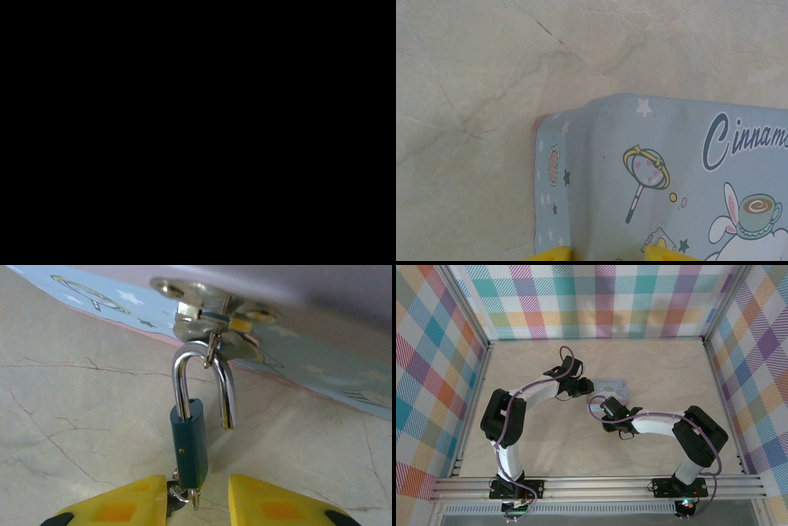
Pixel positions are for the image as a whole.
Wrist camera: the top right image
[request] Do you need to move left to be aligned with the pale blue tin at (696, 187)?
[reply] nope
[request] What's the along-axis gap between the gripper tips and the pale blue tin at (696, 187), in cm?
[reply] 1.8 cm
